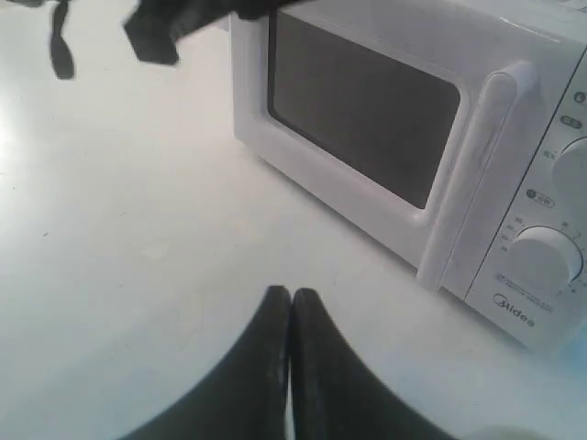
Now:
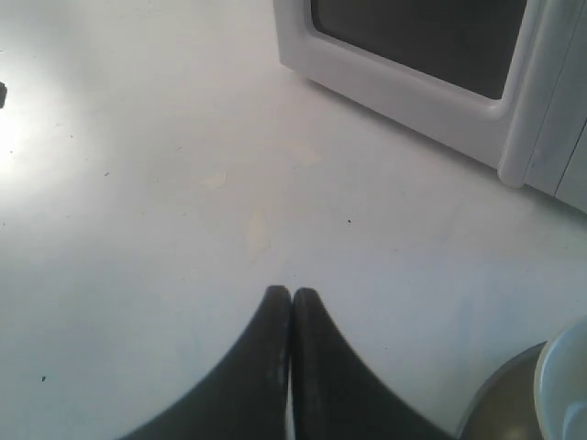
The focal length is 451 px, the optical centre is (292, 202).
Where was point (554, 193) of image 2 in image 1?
[464, 298]
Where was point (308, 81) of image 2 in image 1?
[259, 158]
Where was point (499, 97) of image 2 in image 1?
[423, 207]
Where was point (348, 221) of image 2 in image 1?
hidden
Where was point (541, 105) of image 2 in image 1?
[455, 225]
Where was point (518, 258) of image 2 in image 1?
[430, 357]
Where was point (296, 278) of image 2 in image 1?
hidden
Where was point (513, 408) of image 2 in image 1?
out of view
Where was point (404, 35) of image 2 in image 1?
[347, 139]
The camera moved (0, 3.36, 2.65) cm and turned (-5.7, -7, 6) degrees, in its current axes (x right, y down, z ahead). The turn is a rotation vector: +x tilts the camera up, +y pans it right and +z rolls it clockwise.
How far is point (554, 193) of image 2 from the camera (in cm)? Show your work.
Match in image 1: (464, 298)
Lens distortion: small
Corrected for the turn = (464, 298) rotated by (5.7, 7, -6) degrees = (535, 234)
Parallax in y = 234 - 193 = 41 px
Pixels from centre = 234 - 202 = 32 px
Depth = (focal length × move down - pixels from centre × move ahead) / parallax = (451 × 3.36 - 32 × 2.65) / 41 = (1515.36 - 84.8) / 41 = 1430.56 / 41 = 34.9 cm
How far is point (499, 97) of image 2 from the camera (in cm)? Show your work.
Match in image 1: (423, 207)
Lens distortion: small
Corrected for the turn = (423, 207) rotated by (5.7, 7, -6) degrees = (484, 144)
Parallax in y = 144 - 97 = 47 px
Pixels from centre = 144 - 202 = -58 px
Depth = (focal length × move down - pixels from centre × move ahead) / parallax = (451 × 3.36 - (-58) × 2.65) / 47 = (1515.36 - (-153.7)) / 47 = 1669.06 / 47 = 35.5 cm
